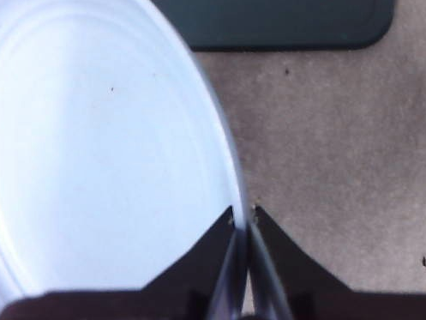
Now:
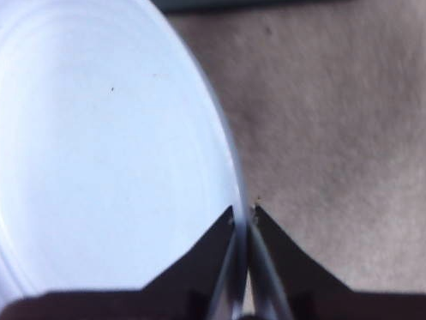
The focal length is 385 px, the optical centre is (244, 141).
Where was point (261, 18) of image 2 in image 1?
[280, 60]
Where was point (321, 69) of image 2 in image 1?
[332, 108]
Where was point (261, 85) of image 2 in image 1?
[277, 118]
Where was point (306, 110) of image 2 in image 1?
[316, 143]
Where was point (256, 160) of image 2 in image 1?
[269, 184]
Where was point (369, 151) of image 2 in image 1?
[371, 183]
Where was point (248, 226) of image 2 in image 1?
on the gripper
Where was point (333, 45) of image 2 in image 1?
[343, 87]
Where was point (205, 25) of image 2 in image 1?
[230, 62]
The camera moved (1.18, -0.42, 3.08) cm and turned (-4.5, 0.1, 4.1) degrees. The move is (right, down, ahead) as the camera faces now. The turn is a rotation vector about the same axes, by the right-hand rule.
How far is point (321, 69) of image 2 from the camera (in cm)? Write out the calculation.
Match in image 1: (332, 108)
Lens distortion: small
Corrected for the turn = (332, 108) rotated by (4.5, -0.1, -4.1) degrees = (329, 71)
Parallax in x = 329 − 321 = 8 px, too small to triangulate
Estimated depth ≈ 25.4 cm
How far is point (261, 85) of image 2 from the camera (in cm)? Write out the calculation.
Match in image 1: (277, 118)
Lens distortion: small
Corrected for the turn = (277, 118) rotated by (4.5, -0.1, -4.1) degrees = (274, 85)
Parallax in x = 274 − 261 = 13 px
Pixels from centre = 274 − 244 = 30 px
Depth = (focal length × move right − pixels from centre × move ahead) ÷ parallax = (385 × 1.18 − 30 × 3.08) ÷ 13 = (454.3 − 92.4) ÷ 13 = 361.9 ÷ 13 = 27.8 cm
